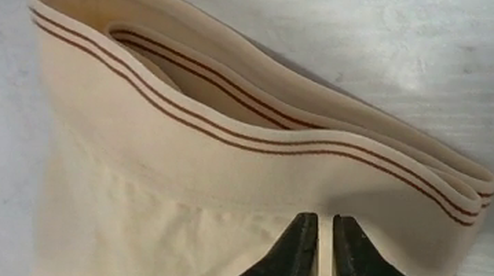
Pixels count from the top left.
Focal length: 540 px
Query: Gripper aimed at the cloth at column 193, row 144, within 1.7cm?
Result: No.
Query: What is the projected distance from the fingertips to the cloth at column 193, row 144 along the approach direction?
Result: 1.6cm.
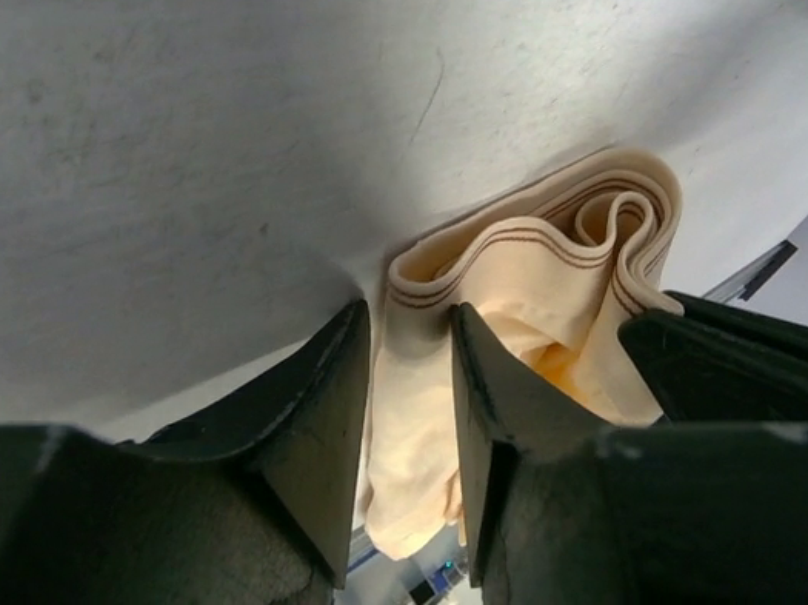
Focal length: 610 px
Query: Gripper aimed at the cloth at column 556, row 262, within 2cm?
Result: No.
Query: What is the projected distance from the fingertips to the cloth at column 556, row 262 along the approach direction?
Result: 1.5cm.
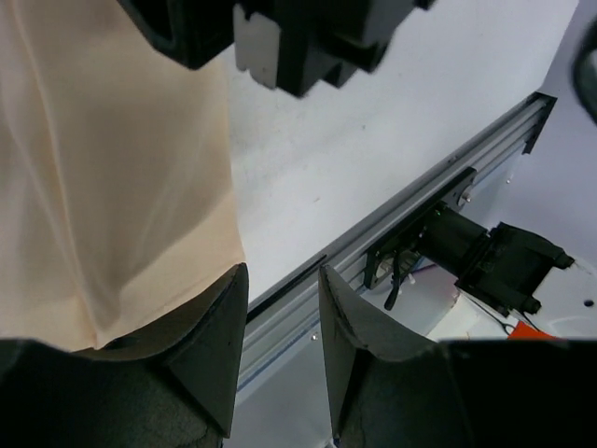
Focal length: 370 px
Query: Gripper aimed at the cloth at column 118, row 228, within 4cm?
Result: No.
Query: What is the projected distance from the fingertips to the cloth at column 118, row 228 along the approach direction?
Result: 1.6cm.
